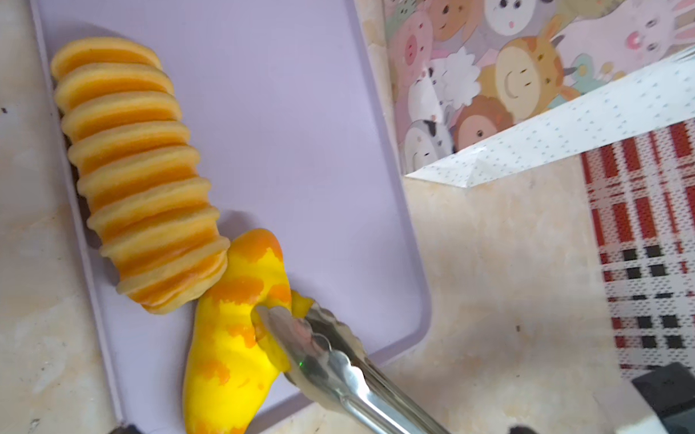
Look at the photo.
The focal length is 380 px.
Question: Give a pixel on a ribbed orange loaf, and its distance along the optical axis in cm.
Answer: [140, 177], 20 centimetres

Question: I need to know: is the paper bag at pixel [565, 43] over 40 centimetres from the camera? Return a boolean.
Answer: false

